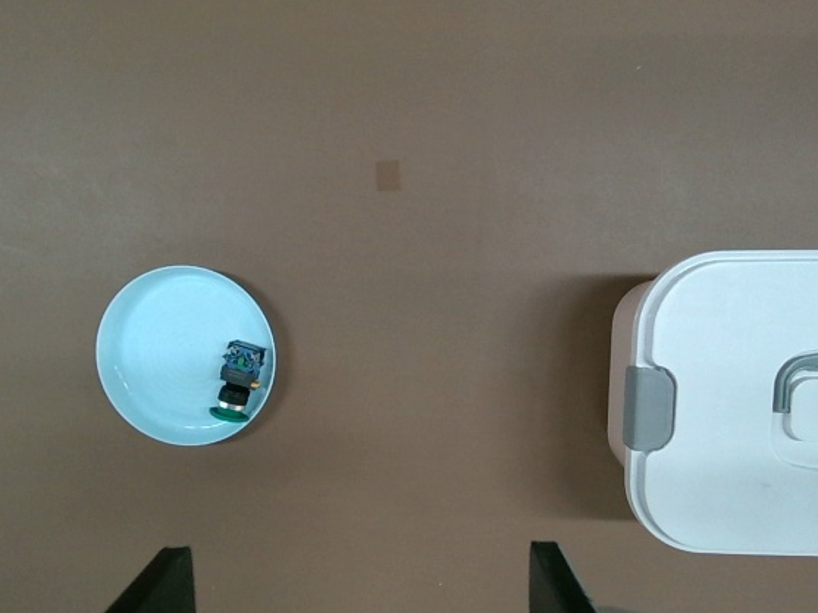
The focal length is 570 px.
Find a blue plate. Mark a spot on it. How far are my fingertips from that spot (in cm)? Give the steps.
Where the fingertips would meet: pixel (365, 554), depth ~ 16.4 cm
Blue plate: pixel (169, 324), depth ~ 58.7 cm
Forward = object depth - fingertip depth = 58.7 - 16.4 = 42.3 cm
Right of the fingertips ~ -22.9 cm
Down from the fingertips ~ -7.7 cm
Distance = sqrt(forward**2 + right**2 + down**2) = sqrt(42.3**2 + (-22.9)**2 + (-7.7)**2) = 48.7 cm
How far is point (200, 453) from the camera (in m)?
0.604
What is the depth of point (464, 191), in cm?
56.5
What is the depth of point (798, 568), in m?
0.596
